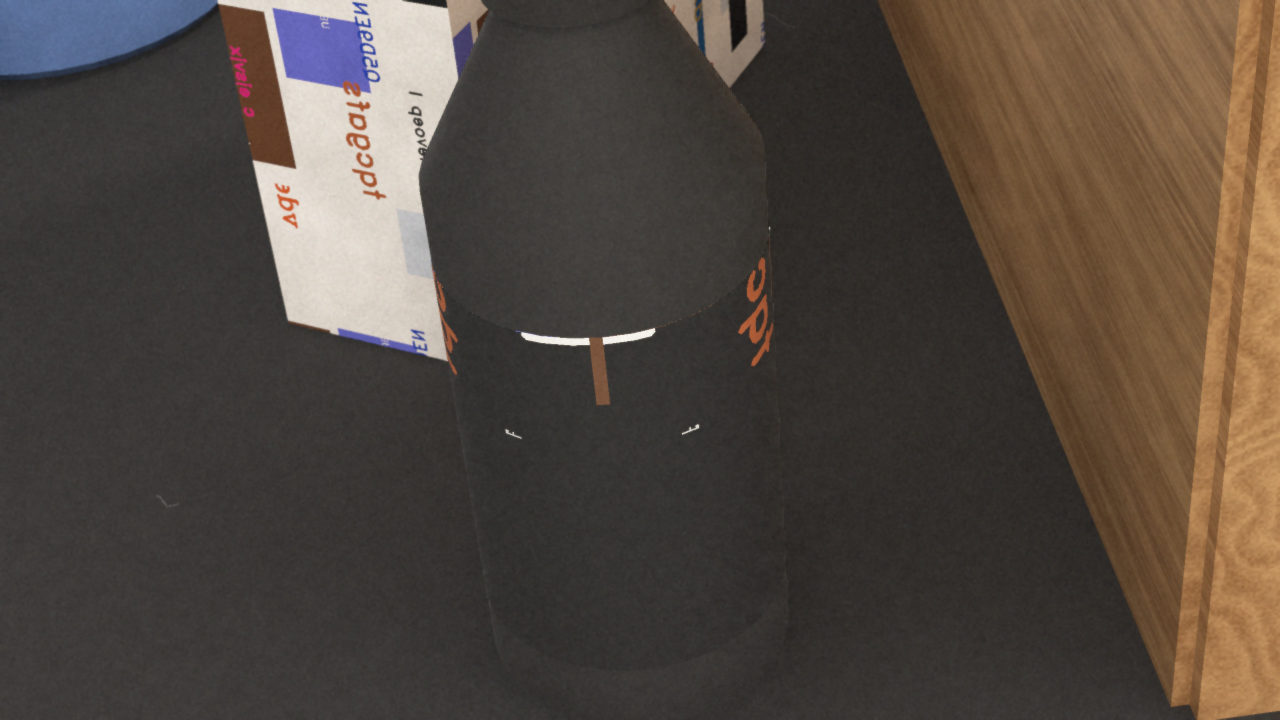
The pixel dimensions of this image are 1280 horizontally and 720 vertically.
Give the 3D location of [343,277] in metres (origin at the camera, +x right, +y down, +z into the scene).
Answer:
(-0.068, -0.019, 0.509)

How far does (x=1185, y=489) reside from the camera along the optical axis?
0.38 metres

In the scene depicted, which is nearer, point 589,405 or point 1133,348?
point 589,405

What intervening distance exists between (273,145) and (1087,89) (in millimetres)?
183

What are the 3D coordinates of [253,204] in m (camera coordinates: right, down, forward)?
(-0.099, -0.040, 0.570)

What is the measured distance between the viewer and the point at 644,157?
351 millimetres

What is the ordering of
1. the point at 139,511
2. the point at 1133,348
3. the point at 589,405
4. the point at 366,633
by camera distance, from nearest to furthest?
1. the point at 589,405
2. the point at 1133,348
3. the point at 366,633
4. the point at 139,511

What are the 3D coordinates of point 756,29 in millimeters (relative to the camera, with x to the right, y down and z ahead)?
(32, -90, 605)

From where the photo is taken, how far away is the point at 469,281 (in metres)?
0.36

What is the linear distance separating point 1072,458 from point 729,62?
175mm

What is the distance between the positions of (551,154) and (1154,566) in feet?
0.47

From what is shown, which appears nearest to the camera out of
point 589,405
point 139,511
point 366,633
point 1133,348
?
point 589,405

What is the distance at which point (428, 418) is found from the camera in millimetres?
496

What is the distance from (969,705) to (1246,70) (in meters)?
0.14

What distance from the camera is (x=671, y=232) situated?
13.93 inches

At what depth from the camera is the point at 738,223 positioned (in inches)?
14.30

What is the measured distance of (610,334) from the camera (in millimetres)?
361

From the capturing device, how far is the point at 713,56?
581mm

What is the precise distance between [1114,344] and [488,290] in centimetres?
12.7

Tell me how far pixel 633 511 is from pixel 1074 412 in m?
0.12

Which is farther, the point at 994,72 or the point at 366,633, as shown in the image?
the point at 994,72

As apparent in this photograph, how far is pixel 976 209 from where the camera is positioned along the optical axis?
529 millimetres
